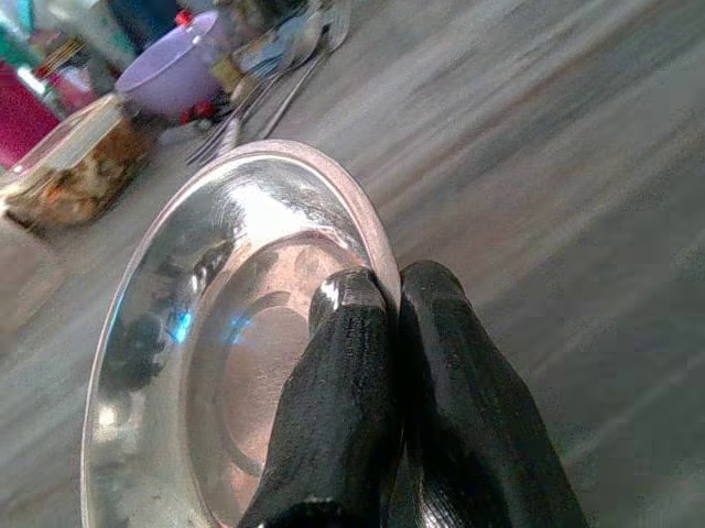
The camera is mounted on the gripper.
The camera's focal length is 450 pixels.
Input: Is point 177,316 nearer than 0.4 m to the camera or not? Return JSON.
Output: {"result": true}
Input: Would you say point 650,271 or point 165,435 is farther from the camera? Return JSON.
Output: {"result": "point 165,435"}
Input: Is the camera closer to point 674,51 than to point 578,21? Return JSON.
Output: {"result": true}
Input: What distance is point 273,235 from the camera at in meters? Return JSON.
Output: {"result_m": 0.172}
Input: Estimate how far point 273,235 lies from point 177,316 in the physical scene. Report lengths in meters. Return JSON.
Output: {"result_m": 0.053}
